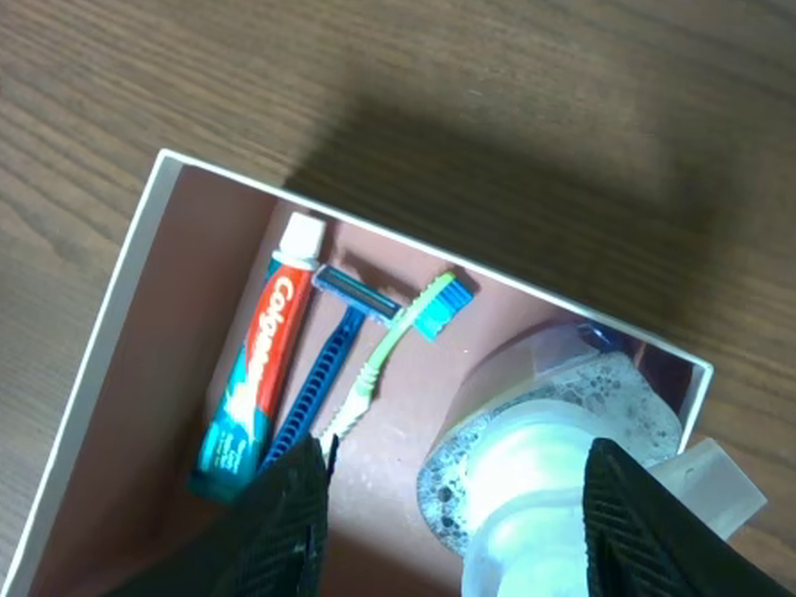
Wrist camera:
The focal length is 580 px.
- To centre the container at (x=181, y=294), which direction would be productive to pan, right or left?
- Left
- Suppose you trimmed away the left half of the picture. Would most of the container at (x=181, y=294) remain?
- No
